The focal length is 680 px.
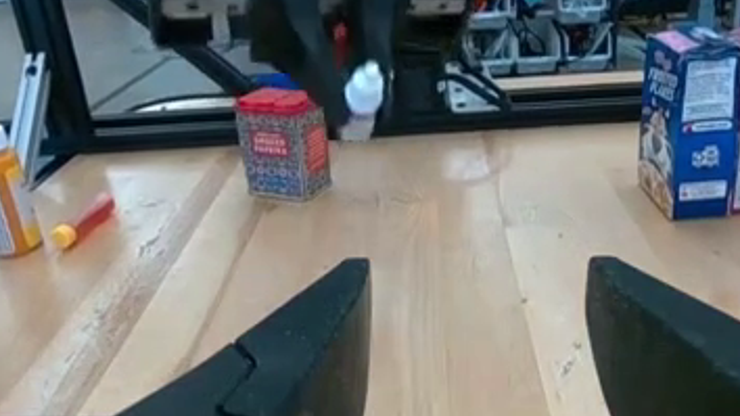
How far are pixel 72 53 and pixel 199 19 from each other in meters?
0.389

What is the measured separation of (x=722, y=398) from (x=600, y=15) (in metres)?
2.296

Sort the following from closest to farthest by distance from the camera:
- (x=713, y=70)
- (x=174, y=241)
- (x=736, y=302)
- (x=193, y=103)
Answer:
1. (x=736, y=302)
2. (x=713, y=70)
3. (x=174, y=241)
4. (x=193, y=103)

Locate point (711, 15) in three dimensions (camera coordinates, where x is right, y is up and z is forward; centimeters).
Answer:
(122.3, 68.7, 230.2)

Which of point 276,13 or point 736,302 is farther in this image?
point 736,302

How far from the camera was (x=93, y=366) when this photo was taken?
15.34 inches

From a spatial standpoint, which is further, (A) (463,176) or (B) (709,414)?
(A) (463,176)

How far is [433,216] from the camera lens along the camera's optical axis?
516 mm

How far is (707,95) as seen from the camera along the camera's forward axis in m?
0.431

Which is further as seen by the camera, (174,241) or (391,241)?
(174,241)

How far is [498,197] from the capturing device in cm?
53.6

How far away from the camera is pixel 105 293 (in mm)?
461

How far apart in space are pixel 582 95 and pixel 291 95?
12.94 inches

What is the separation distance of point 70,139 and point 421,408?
53.2 cm

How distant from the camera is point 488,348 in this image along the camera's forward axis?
1.208 feet

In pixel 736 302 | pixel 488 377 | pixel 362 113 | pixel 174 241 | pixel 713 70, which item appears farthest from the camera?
pixel 174 241

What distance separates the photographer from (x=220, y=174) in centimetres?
63.2

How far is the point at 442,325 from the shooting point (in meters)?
0.392

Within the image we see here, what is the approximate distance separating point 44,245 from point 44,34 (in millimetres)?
243

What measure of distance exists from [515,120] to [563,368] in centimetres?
37.1

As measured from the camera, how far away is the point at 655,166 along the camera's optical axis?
1.613 feet

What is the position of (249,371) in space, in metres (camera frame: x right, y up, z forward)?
(-0.012, -0.016, 0.070)

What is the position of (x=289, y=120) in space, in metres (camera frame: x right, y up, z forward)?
(-0.062, 0.070, 0.535)
